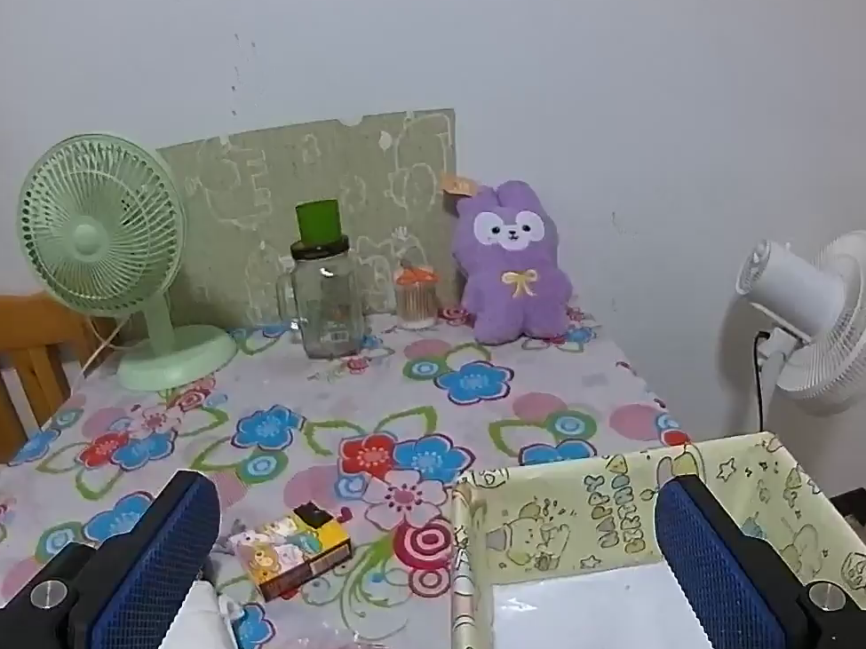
Which direction, left or right in the image, do you nudge the purple plush to move it farther from the white fan?
Answer:
left
Suppose I rotate this shot 90° counterclockwise to make it portrait. Will the purple plush sit higher or lower in the frame than the white fan?
Answer:
lower
